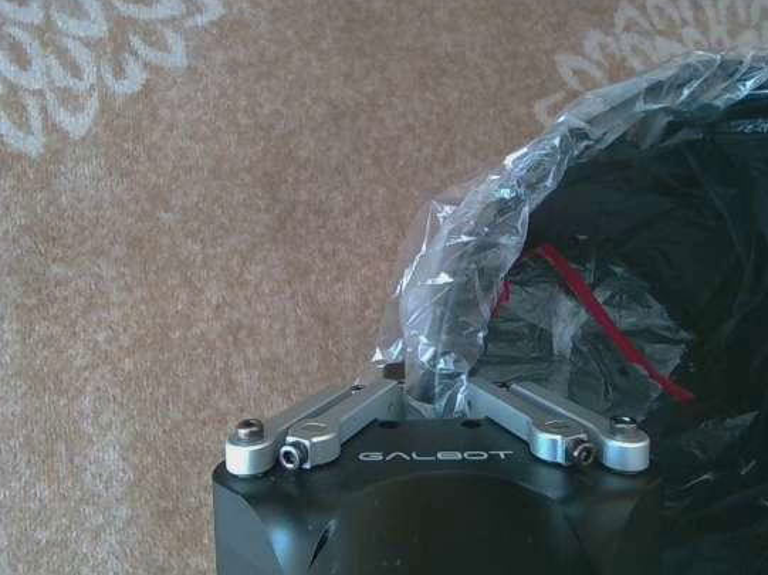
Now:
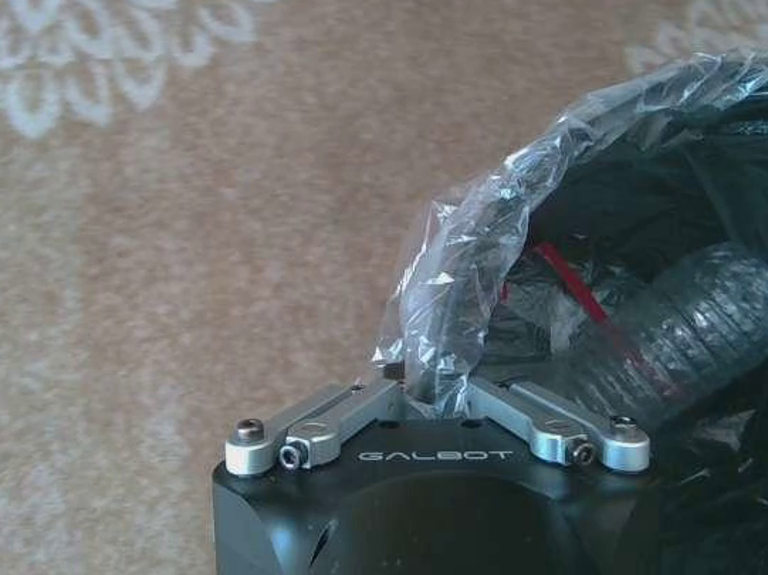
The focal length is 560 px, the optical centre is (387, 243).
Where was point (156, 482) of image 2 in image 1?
[101, 509]
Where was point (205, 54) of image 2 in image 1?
[138, 81]
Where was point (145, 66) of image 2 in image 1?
[77, 94]
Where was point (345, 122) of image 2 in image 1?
[280, 141]
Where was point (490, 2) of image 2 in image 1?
[421, 16]
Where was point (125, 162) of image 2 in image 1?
[60, 191]
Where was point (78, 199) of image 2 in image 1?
[13, 230]
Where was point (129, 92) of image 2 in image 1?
[62, 122]
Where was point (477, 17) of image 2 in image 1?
[409, 32]
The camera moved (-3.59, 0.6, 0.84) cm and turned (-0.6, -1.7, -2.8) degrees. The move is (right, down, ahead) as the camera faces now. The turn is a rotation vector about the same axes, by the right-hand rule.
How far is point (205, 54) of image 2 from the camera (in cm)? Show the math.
Match in image 1: (138, 81)
Lens distortion: small
Without the rotation = (138, 81) rotated by (0.6, 1.7, 2.8) degrees = (165, 65)
Disparity in x = 165 - 205 = -40 px
Pixels from centre = 165 - 387 = -222 px
Depth = (focal length * move right - pixels from centre * move ahead) / disparity = (560 * (-3.59) - (-222) * 0.84) / (-40) = (-2010.4 - (-186.48)) / (-40) = -1823.92 / (-40) = 45.6 cm
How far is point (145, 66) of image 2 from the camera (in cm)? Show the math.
Match in image 1: (77, 94)
Lens distortion: small
Without the rotation = (77, 94) rotated by (0.6, 1.7, 2.8) degrees = (105, 76)
Disparity in x = 105 - 145 = -40 px
Pixels from centre = 105 - 387 = -282 px
Depth = (focal length * move right - pixels from centre * move ahead) / disparity = (560 * (-3.59) - (-282) * 0.84) / (-40) = (-2010.4 - (-236.88)) / (-40) = -1773.52 / (-40) = 44.3 cm
